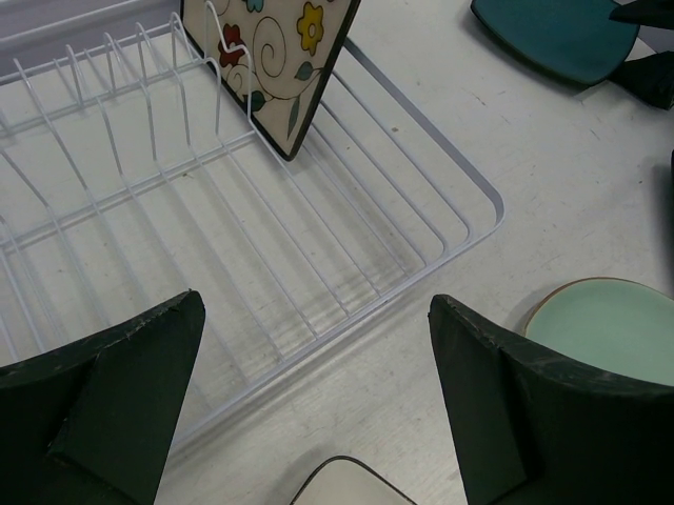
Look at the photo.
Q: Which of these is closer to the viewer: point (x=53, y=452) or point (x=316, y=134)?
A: Point (x=53, y=452).
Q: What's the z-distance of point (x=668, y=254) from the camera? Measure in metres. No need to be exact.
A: Approx. 0.40 m.
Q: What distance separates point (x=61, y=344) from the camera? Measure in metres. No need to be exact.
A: Approx. 0.30 m.
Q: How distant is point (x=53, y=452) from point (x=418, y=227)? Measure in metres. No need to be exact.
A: Approx. 0.33 m.
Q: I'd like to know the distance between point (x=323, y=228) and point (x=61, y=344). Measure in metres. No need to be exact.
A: Approx. 0.22 m.
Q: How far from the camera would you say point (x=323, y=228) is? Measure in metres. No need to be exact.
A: Approx. 0.36 m.
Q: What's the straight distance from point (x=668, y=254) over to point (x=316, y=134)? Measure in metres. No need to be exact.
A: Approx. 0.36 m.
